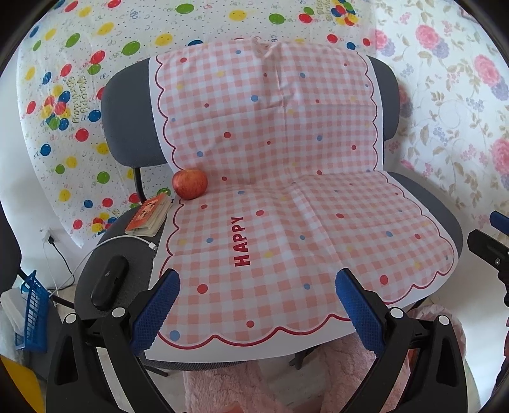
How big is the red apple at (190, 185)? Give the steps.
Physical span ≈ 6.7 cm
Endpoints: (185, 169), (195, 198)
Apparent span = √((195 − 185)² + (198 − 169)²) = 31 px
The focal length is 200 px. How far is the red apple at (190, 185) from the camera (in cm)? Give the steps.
Depth = focal length × physical span ÷ apparent span = 200 × 6.7 ÷ 31 = 43.2 cm
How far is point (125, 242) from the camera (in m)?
0.32
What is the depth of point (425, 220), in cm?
31.2
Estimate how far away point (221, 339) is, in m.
0.20
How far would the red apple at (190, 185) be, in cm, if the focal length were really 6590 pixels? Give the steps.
Depth = focal length × physical span ÷ apparent span = 6590 × 6.7 ÷ 31 = 1424.3 cm
